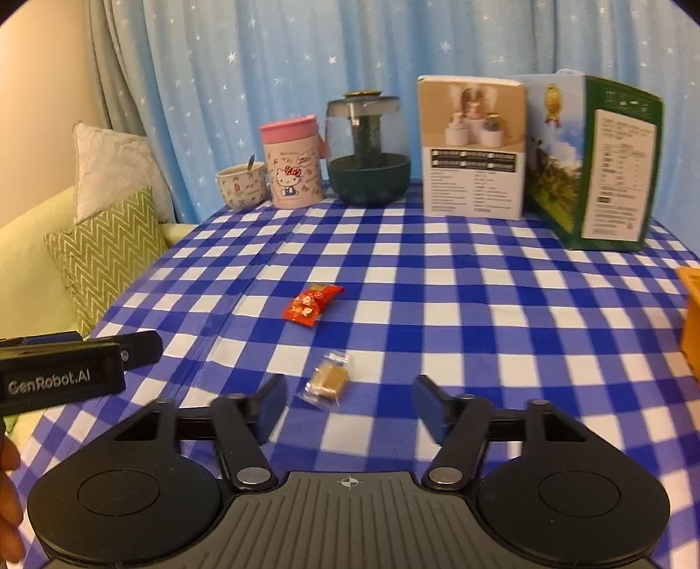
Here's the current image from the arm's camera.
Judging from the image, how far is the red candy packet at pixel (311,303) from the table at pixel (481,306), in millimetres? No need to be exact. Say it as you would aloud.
one hundred thirty-eight millimetres
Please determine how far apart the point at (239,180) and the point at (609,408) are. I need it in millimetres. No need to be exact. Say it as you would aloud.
five hundred forty-eight millimetres
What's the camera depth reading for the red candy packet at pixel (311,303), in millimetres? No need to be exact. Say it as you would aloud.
two hundred fifty-seven millimetres
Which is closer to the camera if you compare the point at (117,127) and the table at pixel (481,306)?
the table at pixel (481,306)
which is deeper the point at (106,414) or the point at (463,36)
the point at (463,36)
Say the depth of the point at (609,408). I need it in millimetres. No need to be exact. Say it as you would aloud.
one hundred fifty-nine millimetres
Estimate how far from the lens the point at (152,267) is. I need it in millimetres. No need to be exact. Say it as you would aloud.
three hundred eighty-seven millimetres
